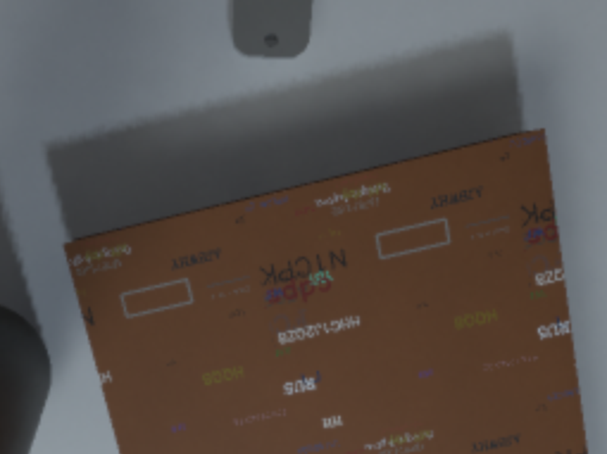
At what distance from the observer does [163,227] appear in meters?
0.190

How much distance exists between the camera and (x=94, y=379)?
0.208 meters

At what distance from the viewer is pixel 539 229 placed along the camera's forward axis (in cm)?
20.8

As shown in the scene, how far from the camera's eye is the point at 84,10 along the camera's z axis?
0.202 m

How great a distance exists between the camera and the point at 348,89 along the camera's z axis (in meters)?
0.216

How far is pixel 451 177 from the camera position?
202mm

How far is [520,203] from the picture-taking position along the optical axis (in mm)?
206

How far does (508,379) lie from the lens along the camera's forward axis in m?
0.209

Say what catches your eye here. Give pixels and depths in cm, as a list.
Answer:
- book (370, 452): 20.4 cm
